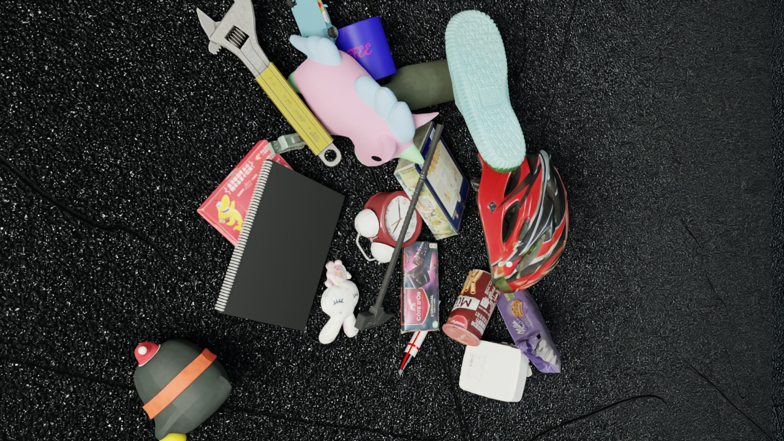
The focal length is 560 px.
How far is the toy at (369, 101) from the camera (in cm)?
77.4
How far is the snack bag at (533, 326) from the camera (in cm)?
102.8
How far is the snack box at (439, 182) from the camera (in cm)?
92.9
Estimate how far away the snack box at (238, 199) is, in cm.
75.9
